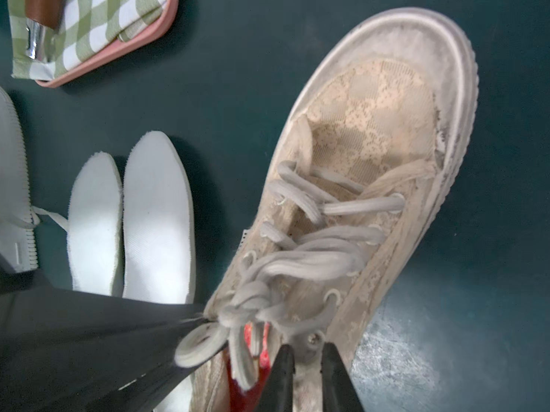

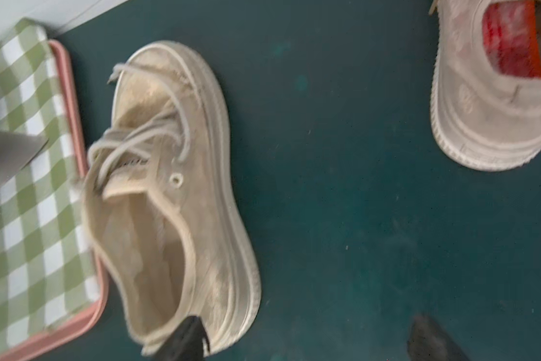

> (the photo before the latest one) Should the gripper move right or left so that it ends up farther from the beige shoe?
left
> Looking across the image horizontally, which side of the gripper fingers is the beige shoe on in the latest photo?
left
